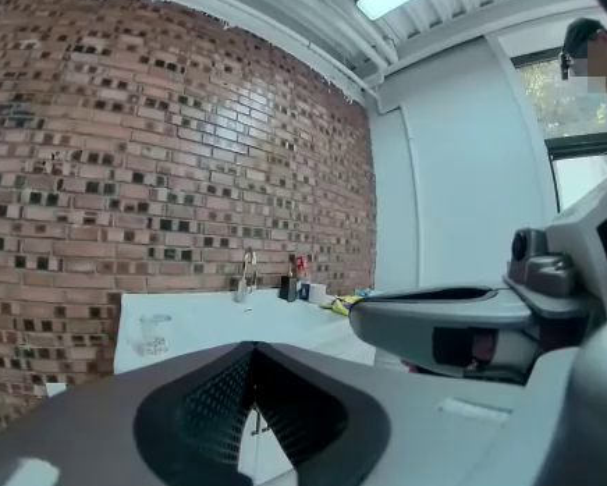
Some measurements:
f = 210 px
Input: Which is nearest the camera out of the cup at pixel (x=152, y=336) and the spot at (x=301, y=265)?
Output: The cup at pixel (x=152, y=336)
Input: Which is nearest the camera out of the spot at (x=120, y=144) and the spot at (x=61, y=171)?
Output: The spot at (x=61, y=171)
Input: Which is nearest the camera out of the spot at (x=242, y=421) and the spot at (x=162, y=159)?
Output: The spot at (x=242, y=421)
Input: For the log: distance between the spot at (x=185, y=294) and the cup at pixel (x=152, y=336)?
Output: Around 0.461 meters
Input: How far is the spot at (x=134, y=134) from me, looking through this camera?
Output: Around 0.608 meters
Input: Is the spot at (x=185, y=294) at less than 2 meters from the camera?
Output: Yep
